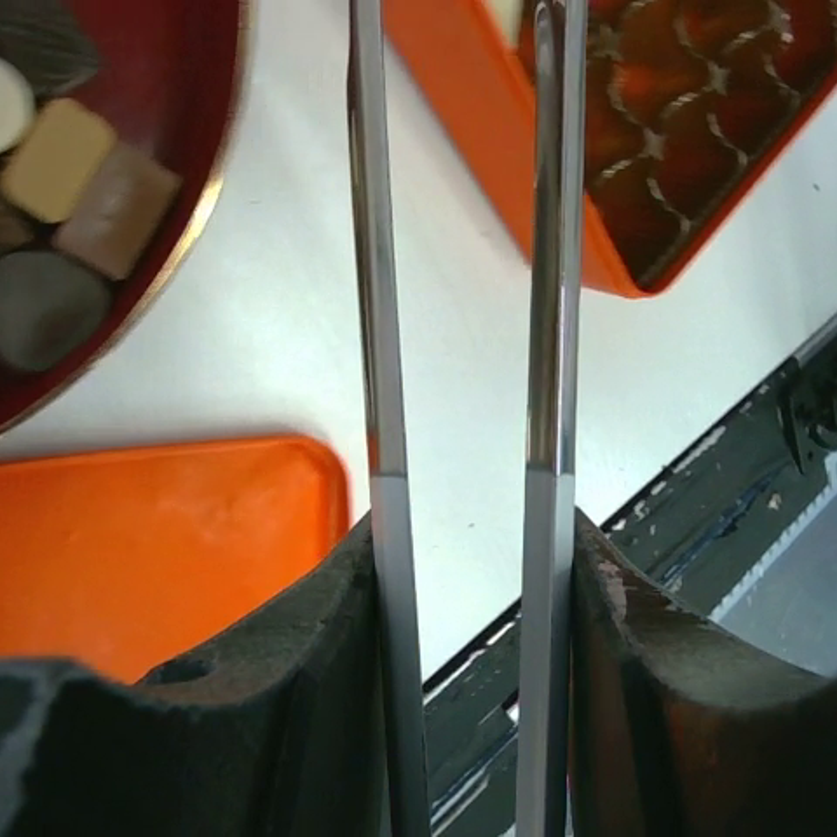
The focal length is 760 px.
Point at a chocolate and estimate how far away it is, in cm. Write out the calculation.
Position in the image: (128, 196)
Edges: (86, 264), (150, 161)
Apparent span = √((150 - 86)² + (264 - 161)²) = 121 px
Real span ≈ 3.6 cm
Distance = focal length · real span / apparent span = 760 · 3.6 / 121 = 22.6 cm
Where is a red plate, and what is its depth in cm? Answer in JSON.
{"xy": [163, 88], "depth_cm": 23.3}
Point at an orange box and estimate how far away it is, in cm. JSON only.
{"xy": [466, 68], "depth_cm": 25.1}
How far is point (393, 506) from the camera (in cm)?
10.9
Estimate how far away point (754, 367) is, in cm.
46.1
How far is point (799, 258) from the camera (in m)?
0.463
